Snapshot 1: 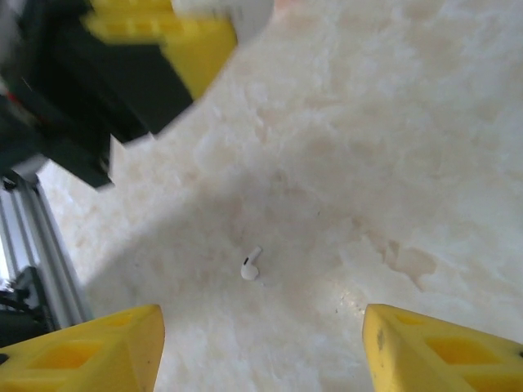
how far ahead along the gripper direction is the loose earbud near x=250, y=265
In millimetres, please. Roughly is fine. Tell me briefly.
Something like 176 millimeters.
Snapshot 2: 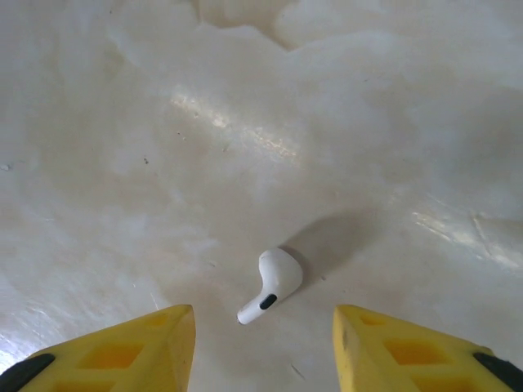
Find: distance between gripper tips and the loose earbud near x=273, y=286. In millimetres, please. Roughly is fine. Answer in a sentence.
That's about 25 millimeters.
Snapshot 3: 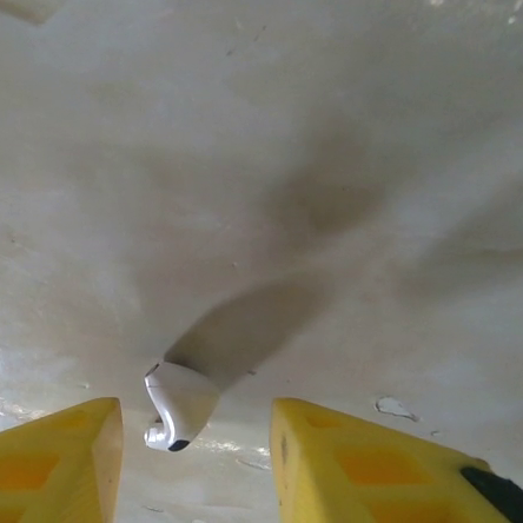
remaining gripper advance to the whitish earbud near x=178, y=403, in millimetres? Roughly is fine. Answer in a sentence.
The whitish earbud near x=178, y=403 is 5 millimeters ahead.
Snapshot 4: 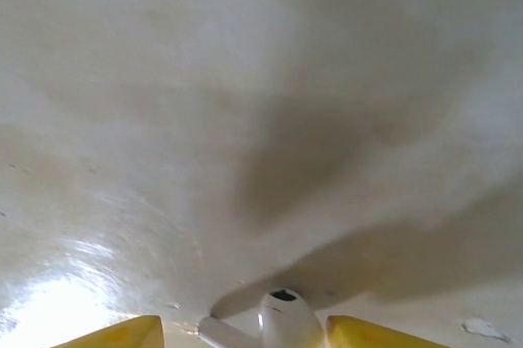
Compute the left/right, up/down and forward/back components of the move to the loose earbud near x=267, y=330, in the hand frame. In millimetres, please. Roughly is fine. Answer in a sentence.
You'd move 5 millimeters to the right, 3 millimeters up and 1 millimeter back.
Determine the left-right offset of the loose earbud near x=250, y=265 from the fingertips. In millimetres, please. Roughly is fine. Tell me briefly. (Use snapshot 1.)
10 millimeters to the left or so.
